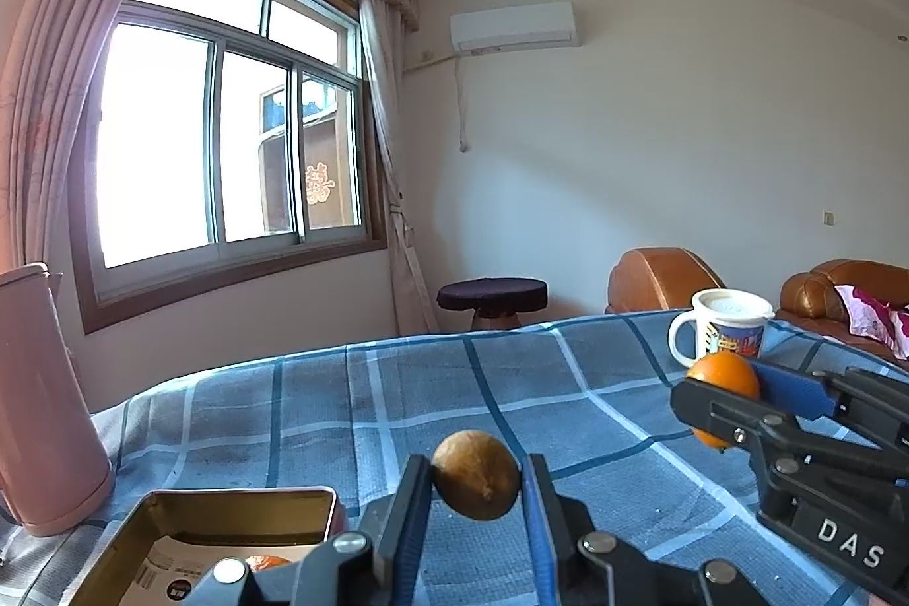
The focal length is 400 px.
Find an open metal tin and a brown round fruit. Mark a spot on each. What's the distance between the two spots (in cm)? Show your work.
Open metal tin: pixel (157, 507), depth ≈ 19.5 cm
Brown round fruit: pixel (476, 473), depth ≈ 11.2 cm
Difference across the image ≈ 22.2 cm
Depth difference = 19.5 - 11.2 = 8.3 cm
Straight-line distance = √(difference across the image² + depth difference²) = √(22.2² + 8.3²) = 23.7 cm
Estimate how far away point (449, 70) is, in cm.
212.6
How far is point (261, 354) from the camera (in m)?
1.395
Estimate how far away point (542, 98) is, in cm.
208.0
